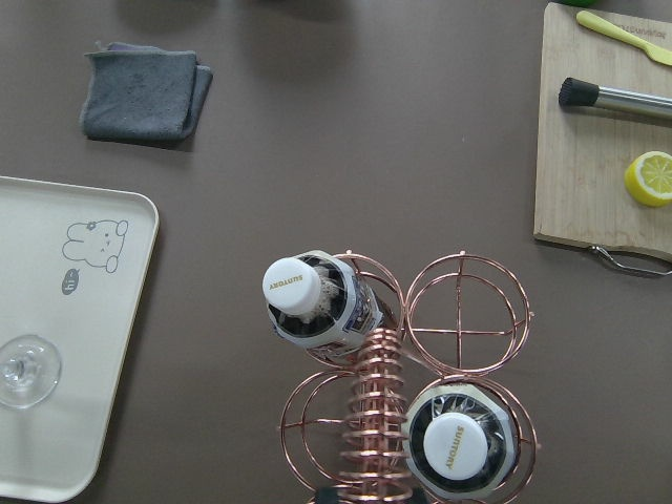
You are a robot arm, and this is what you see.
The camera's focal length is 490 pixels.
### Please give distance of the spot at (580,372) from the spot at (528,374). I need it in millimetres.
Approximately 54 millimetres.

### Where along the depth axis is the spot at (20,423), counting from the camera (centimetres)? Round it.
Around 47 centimetres.

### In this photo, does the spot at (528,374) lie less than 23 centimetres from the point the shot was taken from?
no

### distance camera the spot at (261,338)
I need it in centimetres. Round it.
Its depth is about 50 centimetres.

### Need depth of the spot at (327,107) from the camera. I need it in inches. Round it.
Roughly 23 inches from the viewpoint.

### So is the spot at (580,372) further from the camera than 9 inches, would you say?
yes

